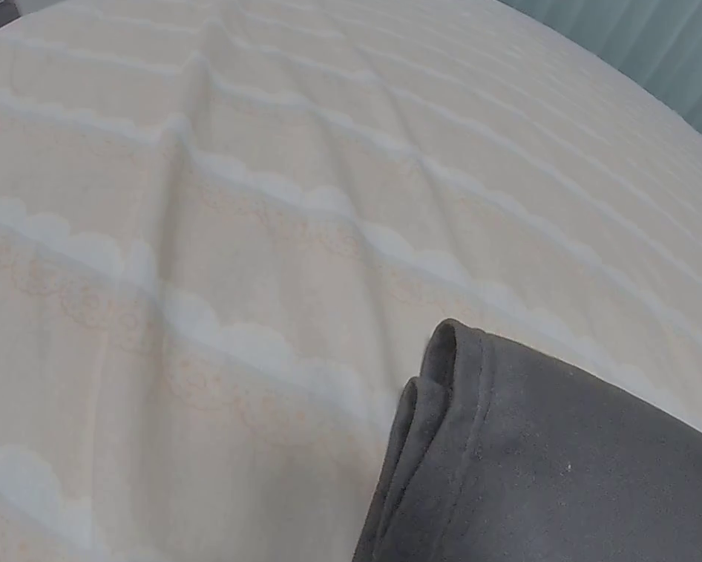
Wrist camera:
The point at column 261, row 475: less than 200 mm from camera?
yes
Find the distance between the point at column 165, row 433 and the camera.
98 mm
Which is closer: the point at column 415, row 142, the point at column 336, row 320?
the point at column 336, row 320
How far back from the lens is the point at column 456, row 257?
177 mm
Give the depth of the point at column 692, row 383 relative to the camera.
173 mm
